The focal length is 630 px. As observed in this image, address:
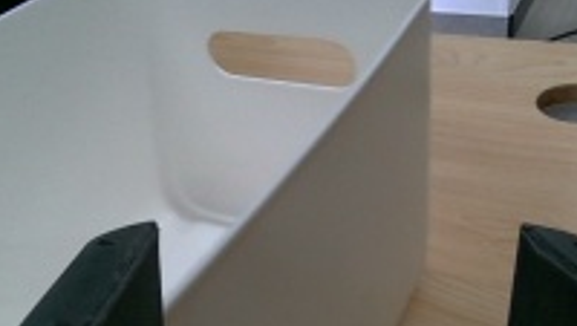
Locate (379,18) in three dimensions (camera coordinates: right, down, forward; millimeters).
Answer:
(38, -59, 269)

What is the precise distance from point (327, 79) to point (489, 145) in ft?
0.504

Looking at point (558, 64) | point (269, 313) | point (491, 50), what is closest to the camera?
point (269, 313)

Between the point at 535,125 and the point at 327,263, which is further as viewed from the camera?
the point at 535,125

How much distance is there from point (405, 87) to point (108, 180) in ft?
0.615

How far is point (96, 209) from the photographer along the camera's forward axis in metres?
0.337

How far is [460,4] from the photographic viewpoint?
1.866 m

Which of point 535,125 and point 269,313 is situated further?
point 535,125

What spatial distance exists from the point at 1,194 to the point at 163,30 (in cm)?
11.6

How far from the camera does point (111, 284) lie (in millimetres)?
78

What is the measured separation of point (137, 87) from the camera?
343mm

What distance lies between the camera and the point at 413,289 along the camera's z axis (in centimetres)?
30.4

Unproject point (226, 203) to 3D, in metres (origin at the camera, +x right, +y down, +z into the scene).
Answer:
(-0.037, 0.025, 0.371)

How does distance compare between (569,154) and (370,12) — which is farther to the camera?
(569,154)

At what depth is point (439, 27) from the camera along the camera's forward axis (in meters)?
1.917

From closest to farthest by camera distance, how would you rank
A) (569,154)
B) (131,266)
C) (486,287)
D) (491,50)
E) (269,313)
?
1. (131,266)
2. (269,313)
3. (486,287)
4. (569,154)
5. (491,50)

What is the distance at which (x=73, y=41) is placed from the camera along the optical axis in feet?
1.019

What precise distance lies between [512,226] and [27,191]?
0.815 feet

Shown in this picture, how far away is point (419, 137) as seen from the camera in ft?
0.834

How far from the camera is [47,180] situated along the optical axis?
1.014 ft

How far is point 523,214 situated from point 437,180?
56 mm

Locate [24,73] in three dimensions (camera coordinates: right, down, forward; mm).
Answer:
(-121, -40, 290)

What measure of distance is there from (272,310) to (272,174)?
0.180 meters
